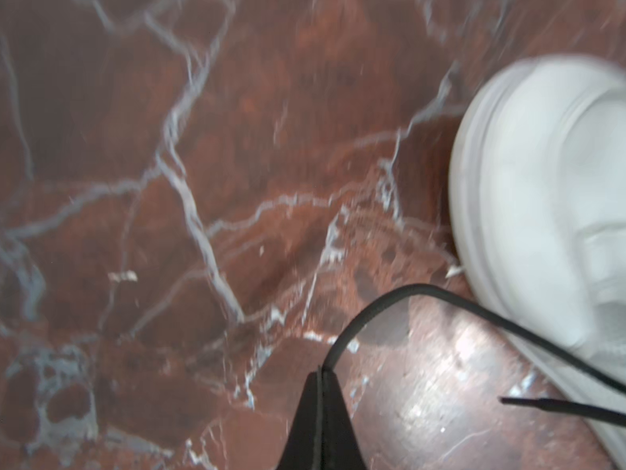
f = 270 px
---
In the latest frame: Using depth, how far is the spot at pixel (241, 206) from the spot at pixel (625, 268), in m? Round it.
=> 0.15
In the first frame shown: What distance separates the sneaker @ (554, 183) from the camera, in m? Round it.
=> 0.09
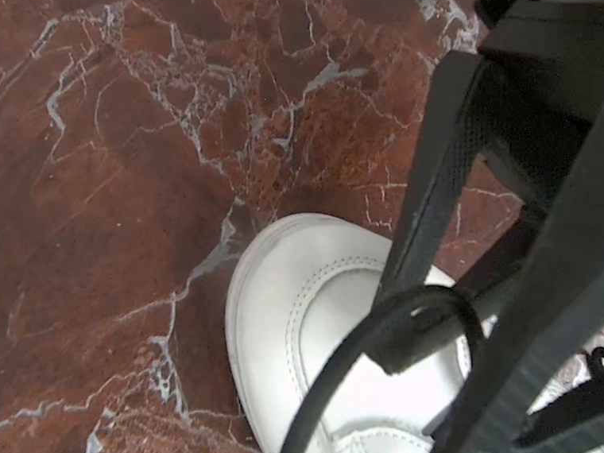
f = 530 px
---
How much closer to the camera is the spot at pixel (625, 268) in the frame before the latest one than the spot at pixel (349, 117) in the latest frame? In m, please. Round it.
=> 0.15
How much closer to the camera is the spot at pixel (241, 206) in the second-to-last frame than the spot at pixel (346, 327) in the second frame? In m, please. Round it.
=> 0.04
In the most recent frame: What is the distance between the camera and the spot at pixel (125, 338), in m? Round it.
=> 0.21
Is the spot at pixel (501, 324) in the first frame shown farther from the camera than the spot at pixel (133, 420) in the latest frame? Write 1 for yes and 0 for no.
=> 0
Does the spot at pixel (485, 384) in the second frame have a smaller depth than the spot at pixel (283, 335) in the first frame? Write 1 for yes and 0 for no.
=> 1
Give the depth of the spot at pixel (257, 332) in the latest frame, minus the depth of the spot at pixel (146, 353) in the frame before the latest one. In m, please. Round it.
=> 0.04
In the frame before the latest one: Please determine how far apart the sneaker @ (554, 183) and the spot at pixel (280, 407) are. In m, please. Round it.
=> 0.14
